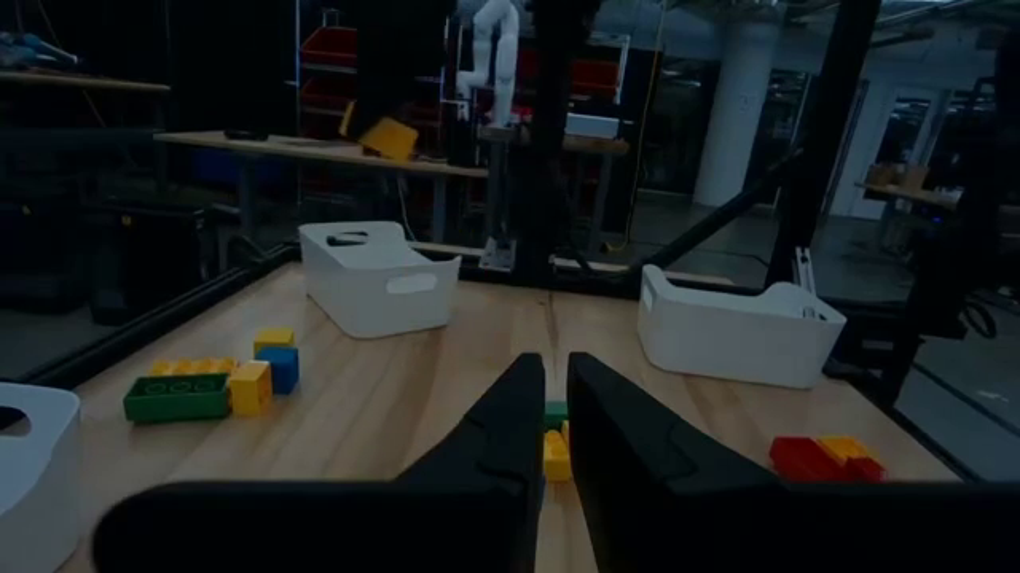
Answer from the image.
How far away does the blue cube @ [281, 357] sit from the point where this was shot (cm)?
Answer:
43.1cm
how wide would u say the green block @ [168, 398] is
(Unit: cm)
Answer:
3.3cm
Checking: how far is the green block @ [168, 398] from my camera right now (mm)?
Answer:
371mm
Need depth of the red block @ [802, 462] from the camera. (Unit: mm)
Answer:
379mm
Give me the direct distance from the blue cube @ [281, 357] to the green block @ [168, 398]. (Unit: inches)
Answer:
3.3in
